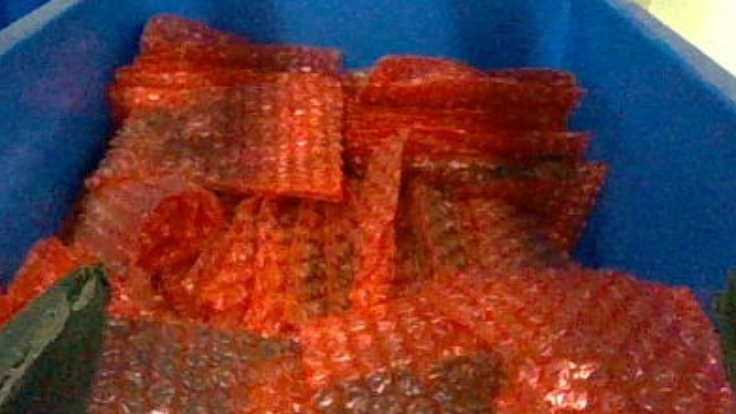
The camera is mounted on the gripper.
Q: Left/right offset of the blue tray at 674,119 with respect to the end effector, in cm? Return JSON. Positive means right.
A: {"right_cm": 15.1}
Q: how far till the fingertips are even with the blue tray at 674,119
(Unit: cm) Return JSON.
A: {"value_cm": 24.2}
